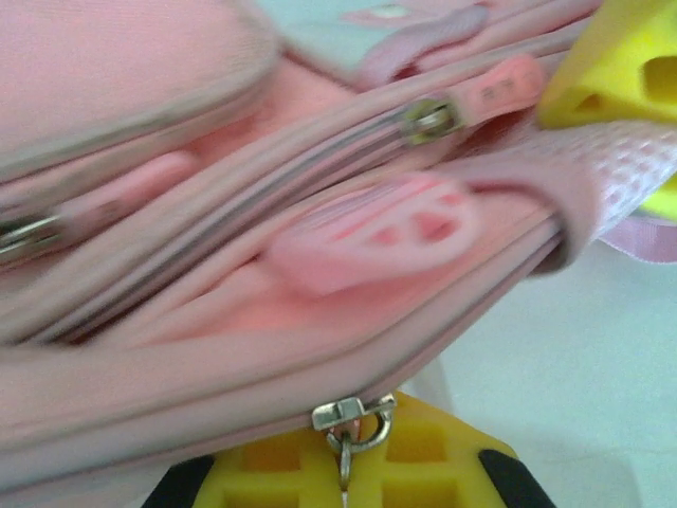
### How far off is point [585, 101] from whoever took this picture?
The depth of point [585, 101] is 8.3 centimetres.

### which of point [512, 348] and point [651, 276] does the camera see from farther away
From the camera's viewpoint, the farther of point [512, 348] and point [651, 276] is point [651, 276].

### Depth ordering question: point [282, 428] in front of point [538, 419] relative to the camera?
yes

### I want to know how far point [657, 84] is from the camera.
Measured from the camera, point [657, 84] is 7.6 centimetres away.

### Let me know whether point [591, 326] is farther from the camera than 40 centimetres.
no

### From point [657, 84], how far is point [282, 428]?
Going straight from point [657, 84] to point [282, 428] covers 9.0 centimetres.

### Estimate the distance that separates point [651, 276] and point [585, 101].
A straight line from point [651, 276] to point [585, 101] would be 19.8 centimetres long.

